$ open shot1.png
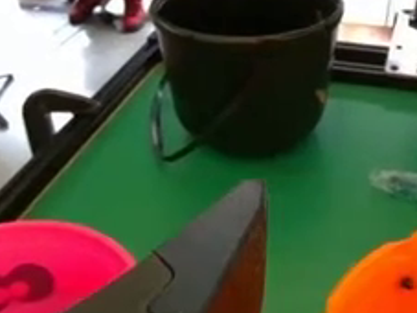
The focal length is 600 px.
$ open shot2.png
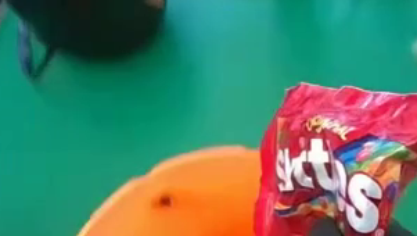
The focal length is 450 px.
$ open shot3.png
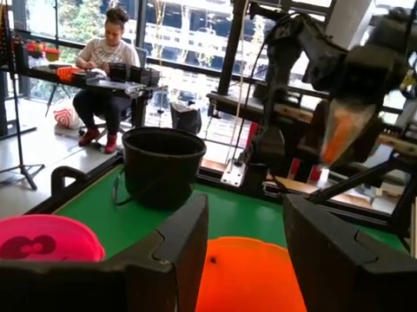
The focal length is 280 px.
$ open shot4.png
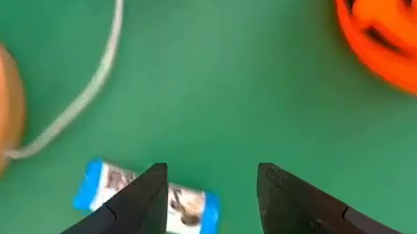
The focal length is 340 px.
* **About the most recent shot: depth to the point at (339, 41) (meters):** 0.268
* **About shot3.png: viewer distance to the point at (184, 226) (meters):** 0.076
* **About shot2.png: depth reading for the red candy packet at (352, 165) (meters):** 0.091
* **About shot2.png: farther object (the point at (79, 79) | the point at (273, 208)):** point at (79, 79)
